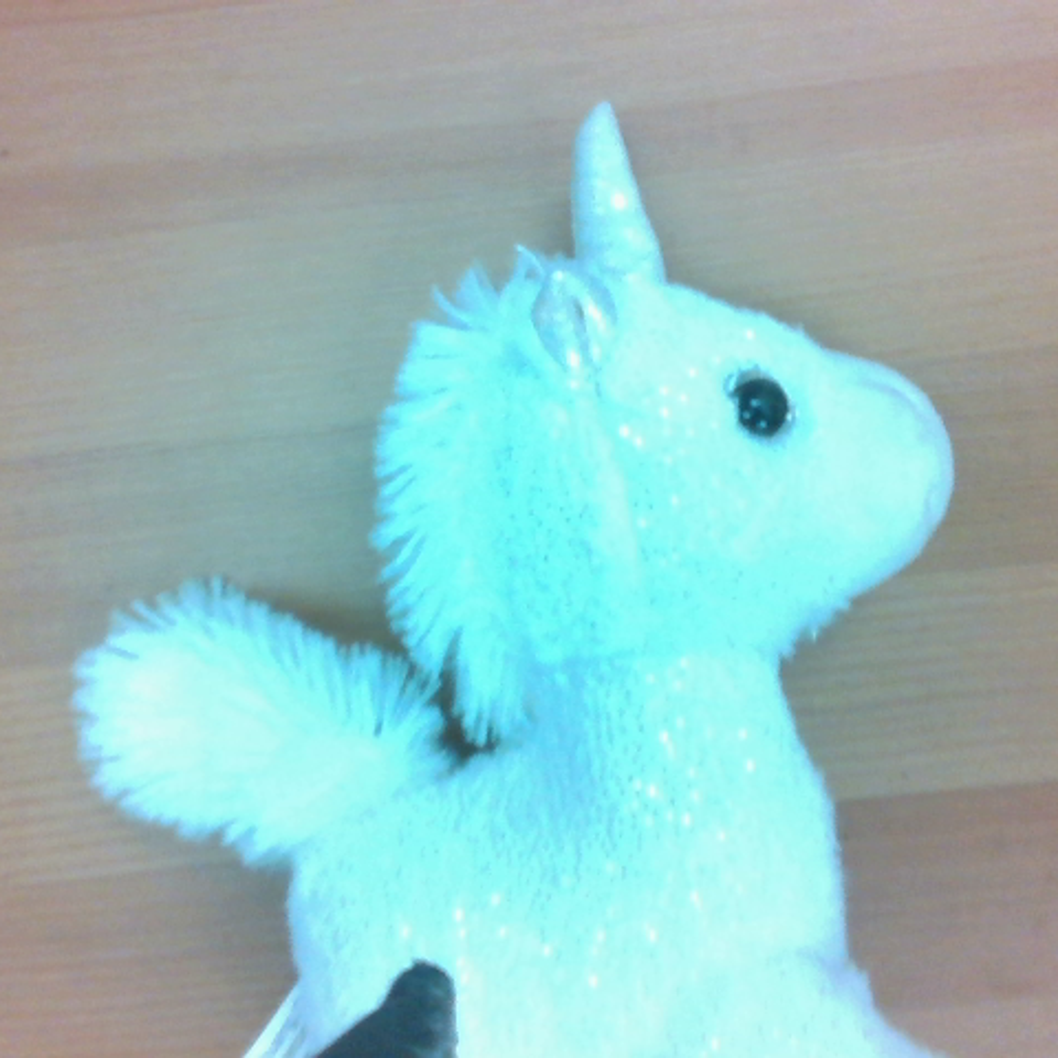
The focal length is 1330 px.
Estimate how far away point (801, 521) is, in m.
0.227
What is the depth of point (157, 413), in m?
0.278
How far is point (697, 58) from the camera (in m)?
0.277
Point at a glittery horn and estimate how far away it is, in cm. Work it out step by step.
Pixel: (616, 236)
Edges: (573, 212), (638, 190)
Span in the image = √((638 - 573)² + (212 - 190)²) = 69 px
True span ≈ 1.3 cm
Distance = focal length × true span / span in the image = 1330 × 1.3 / 69 = 25.1 cm
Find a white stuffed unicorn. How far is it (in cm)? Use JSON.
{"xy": [644, 486], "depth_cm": 22.3}
